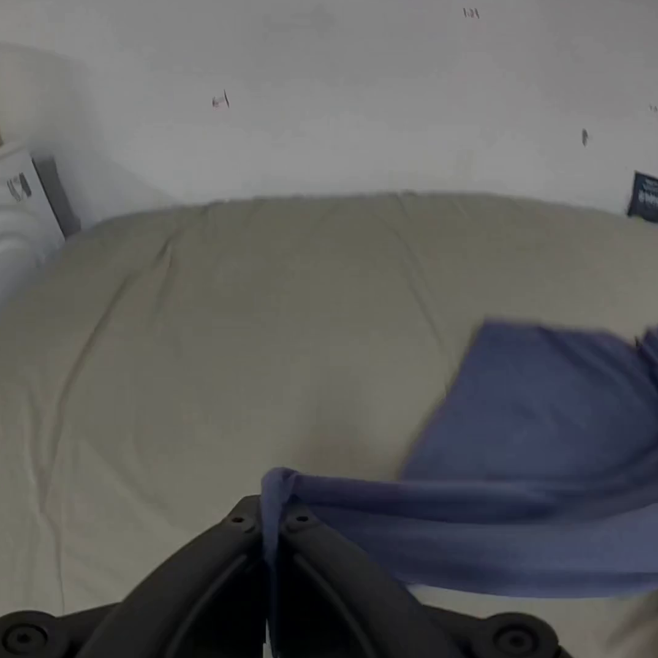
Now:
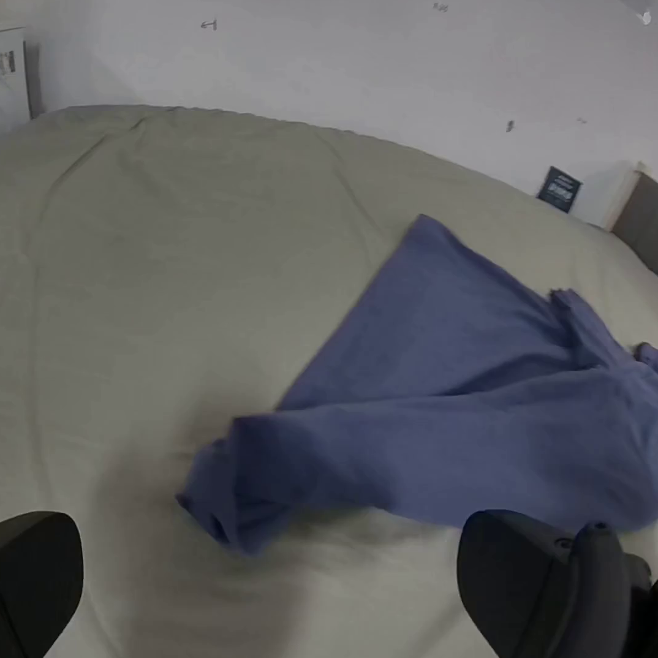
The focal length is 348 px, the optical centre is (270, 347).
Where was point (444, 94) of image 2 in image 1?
[502, 117]
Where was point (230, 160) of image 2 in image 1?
[273, 295]
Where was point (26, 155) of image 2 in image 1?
[48, 312]
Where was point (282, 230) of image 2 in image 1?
[350, 440]
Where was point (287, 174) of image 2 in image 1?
[348, 307]
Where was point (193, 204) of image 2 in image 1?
[227, 405]
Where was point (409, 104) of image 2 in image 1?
[467, 139]
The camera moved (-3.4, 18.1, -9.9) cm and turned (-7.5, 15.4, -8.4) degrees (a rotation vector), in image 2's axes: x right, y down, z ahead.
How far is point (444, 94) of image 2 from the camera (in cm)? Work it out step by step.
Same point in image 1: (502, 117)
Lens distortion: too large to triangulate
Estimated depth ≈ 79.9 cm
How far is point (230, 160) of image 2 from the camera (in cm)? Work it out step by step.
Same point in image 1: (273, 295)
Lens distortion: too large to triangulate
Estimated depth ≈ 53.4 cm
